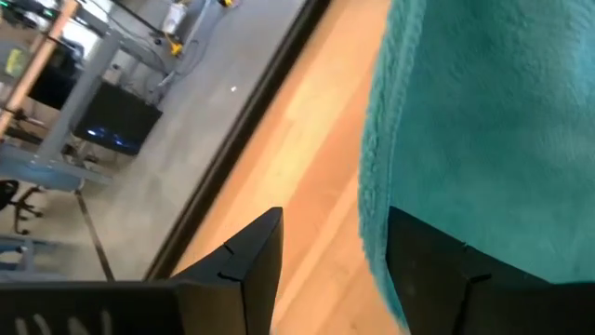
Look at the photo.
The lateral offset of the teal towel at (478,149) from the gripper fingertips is 3.0 inches right.
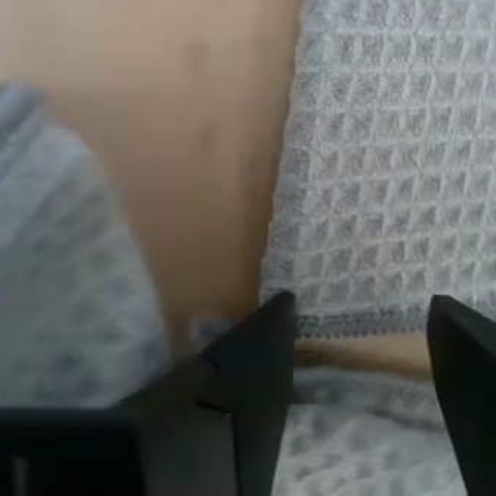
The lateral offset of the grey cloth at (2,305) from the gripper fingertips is 2.7 inches left.
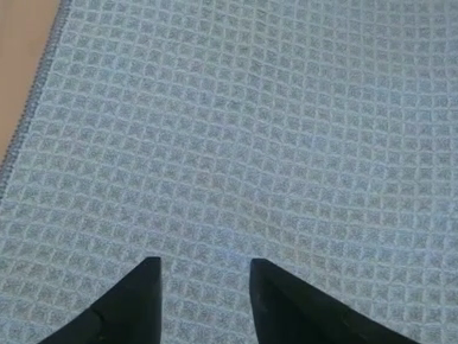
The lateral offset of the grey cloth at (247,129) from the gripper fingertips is 0.8 inches right.
